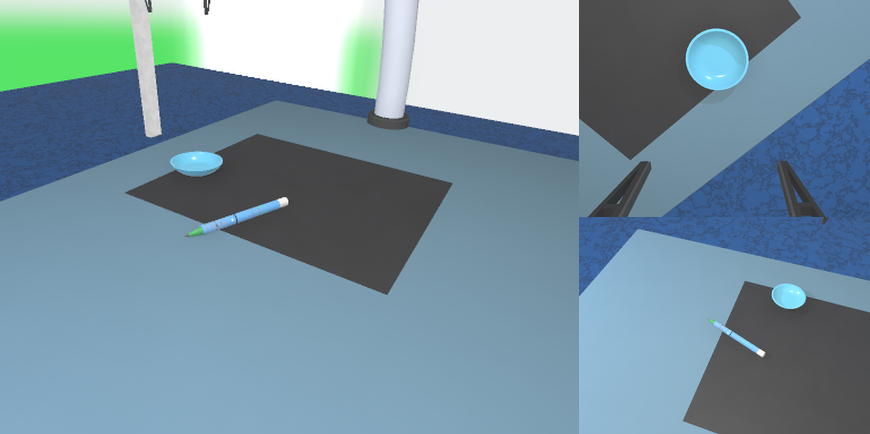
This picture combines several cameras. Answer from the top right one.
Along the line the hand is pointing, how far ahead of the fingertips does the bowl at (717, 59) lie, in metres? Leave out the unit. 0.212
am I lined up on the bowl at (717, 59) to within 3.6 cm yep
